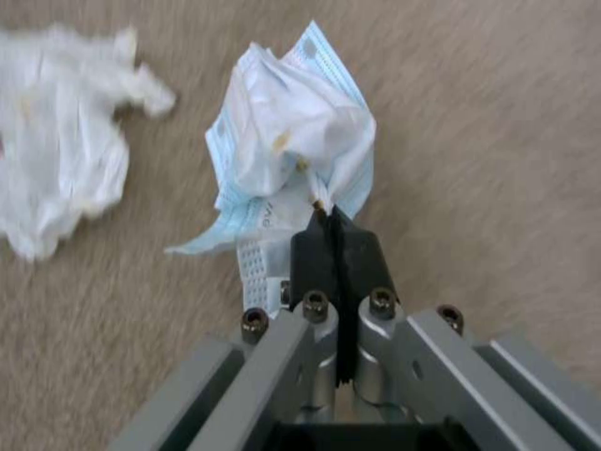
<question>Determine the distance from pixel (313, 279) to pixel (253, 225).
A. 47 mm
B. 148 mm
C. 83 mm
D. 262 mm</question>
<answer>A</answer>
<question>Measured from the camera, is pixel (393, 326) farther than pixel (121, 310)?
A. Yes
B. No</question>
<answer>B</answer>
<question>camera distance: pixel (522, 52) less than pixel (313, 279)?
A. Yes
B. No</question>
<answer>B</answer>
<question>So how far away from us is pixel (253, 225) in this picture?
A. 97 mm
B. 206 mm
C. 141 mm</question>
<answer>C</answer>
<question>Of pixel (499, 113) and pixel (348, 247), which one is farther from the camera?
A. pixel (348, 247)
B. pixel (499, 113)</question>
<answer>B</answer>
